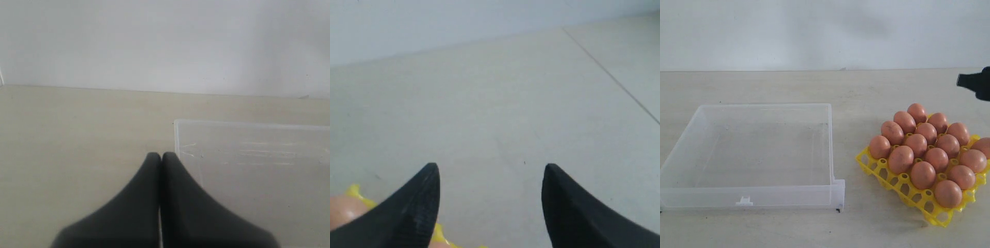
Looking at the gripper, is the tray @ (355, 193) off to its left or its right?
left
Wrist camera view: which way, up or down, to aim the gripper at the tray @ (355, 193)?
down
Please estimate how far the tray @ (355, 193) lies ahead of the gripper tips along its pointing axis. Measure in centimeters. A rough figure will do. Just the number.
11
